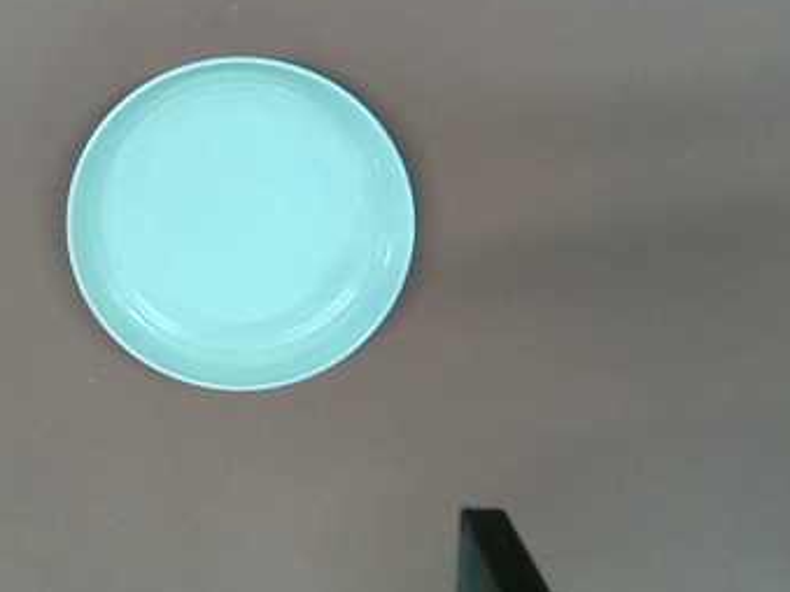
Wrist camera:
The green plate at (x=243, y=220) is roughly 20.1 cm across.
